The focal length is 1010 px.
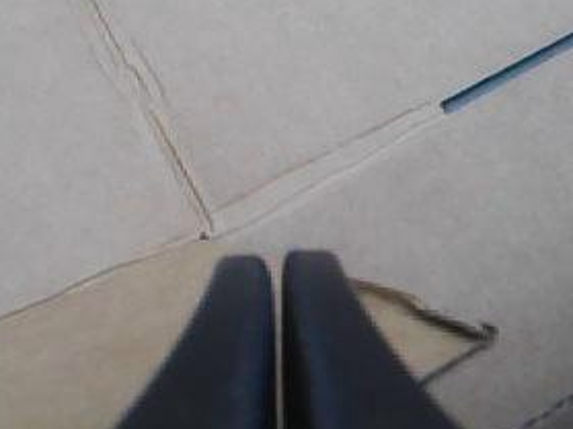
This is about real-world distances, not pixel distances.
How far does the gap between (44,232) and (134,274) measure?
0.073 feet

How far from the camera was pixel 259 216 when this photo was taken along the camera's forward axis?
22.6 cm

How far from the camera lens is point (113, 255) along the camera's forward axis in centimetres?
22.4

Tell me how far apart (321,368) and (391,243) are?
136mm

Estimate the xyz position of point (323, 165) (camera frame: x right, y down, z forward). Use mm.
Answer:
(8, -11, 229)

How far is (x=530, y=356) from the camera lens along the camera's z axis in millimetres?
223

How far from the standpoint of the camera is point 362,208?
22.8 centimetres

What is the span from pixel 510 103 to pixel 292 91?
0.05 metres

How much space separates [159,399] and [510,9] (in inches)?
6.89

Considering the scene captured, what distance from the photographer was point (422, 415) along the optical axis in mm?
85

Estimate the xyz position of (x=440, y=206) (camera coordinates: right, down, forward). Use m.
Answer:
(0.034, -0.002, 0.228)

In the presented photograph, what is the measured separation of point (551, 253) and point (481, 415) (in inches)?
1.49

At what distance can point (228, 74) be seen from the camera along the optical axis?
9.15 inches

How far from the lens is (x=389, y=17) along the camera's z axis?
0.24 meters

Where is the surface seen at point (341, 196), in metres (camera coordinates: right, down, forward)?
(0.012, -0.004, 0.228)

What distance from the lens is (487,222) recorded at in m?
0.23

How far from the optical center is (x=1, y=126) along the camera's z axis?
22.8 cm

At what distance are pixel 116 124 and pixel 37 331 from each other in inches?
1.88
